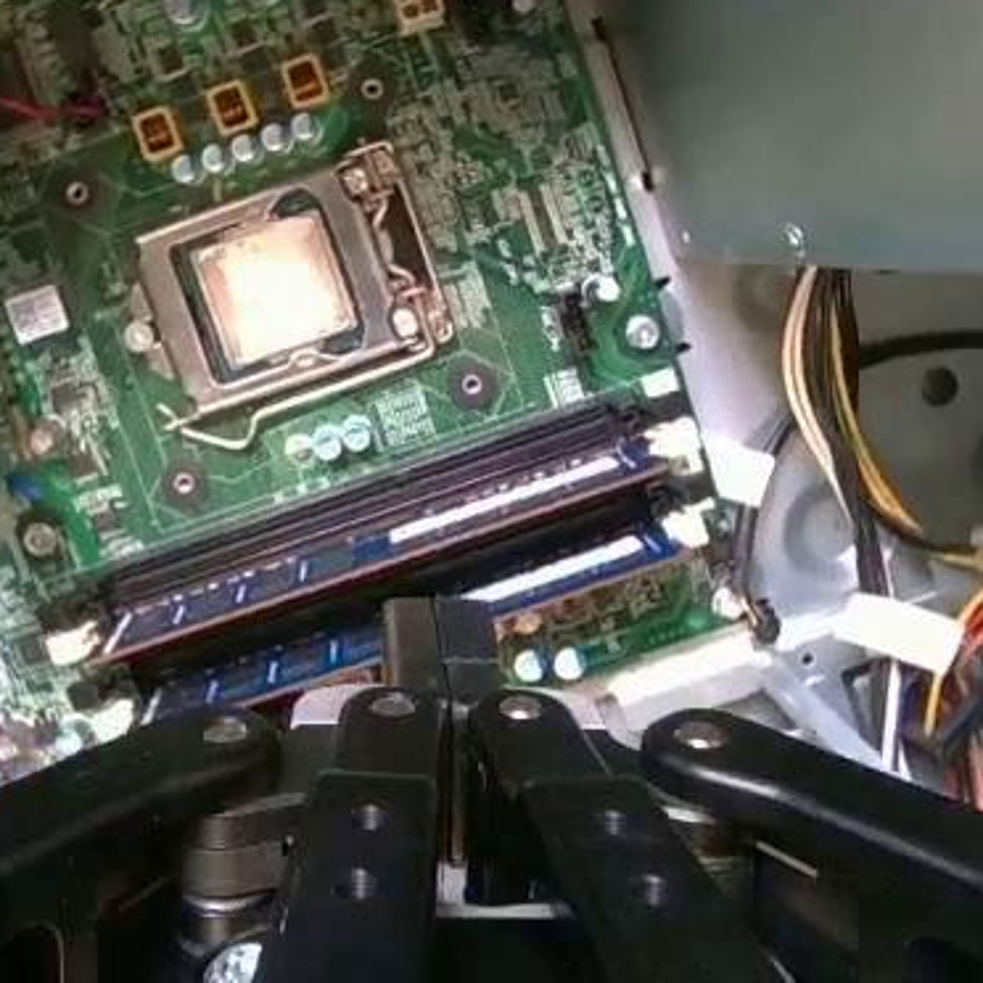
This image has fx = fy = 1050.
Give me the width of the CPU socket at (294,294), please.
I'd estimate 7 centimetres.
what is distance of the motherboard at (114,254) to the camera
It's 25 centimetres away.
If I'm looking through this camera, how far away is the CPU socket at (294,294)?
Approximately 25 centimetres.
